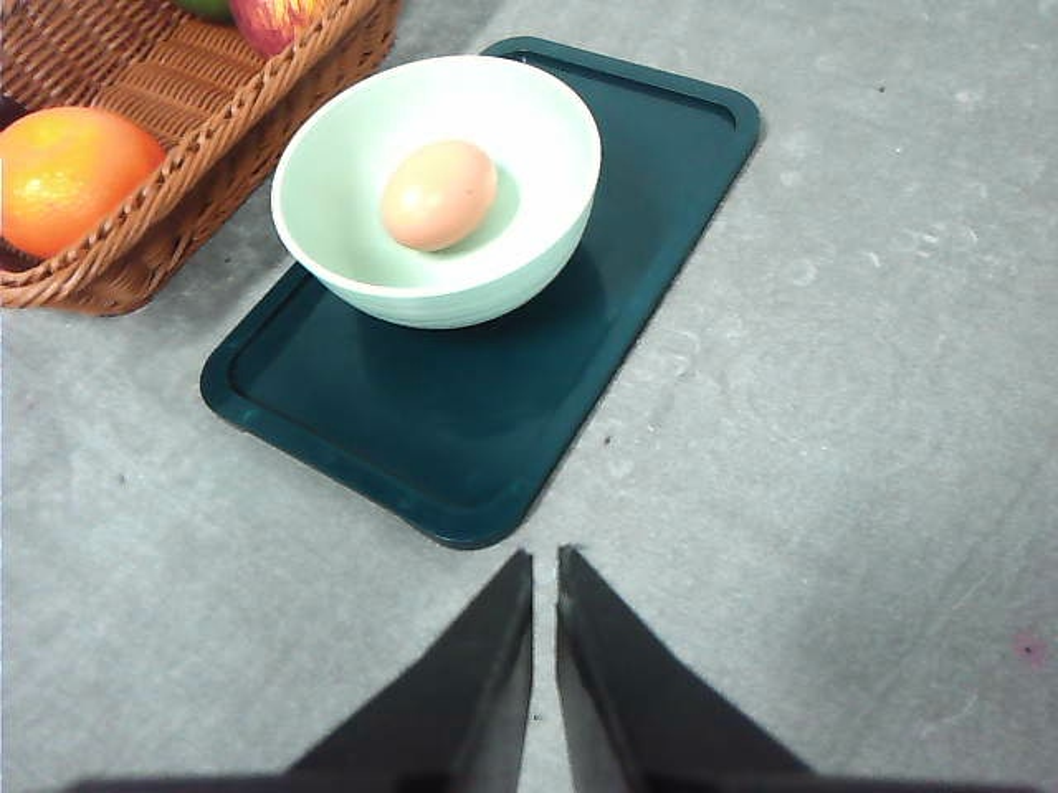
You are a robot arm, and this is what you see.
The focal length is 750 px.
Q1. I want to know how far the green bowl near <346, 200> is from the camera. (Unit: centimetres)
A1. About 32.1 cm from the camera.

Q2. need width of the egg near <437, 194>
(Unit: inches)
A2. 2.1 in, roughly.

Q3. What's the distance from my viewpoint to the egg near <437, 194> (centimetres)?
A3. Looks like 31.6 cm.

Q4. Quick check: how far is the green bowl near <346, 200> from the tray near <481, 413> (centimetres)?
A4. That's roughly 10.9 cm.

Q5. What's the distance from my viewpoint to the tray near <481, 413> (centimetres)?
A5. The depth is 31.0 cm.

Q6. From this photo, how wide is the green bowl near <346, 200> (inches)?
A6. Looks like 4.9 in.

